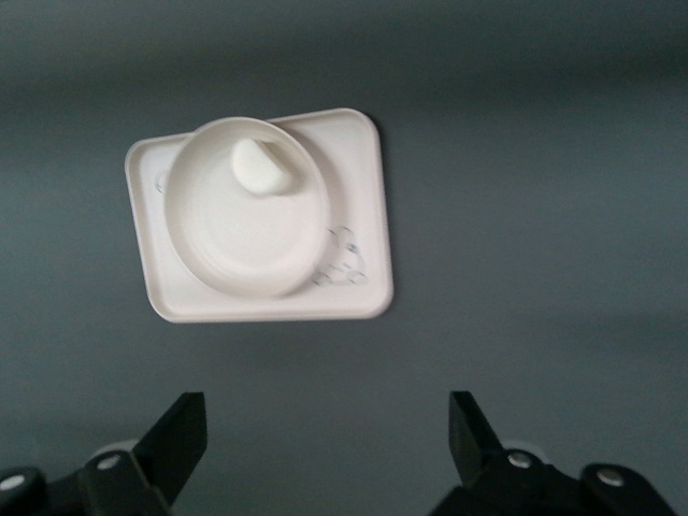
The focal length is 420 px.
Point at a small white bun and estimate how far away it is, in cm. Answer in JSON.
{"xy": [263, 166], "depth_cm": 44.0}
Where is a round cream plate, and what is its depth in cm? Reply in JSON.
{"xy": [242, 242], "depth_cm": 47.8}
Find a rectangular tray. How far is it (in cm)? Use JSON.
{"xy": [364, 194], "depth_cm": 43.5}
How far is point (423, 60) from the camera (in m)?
0.403
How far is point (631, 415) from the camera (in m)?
0.419
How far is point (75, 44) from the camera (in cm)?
48.8
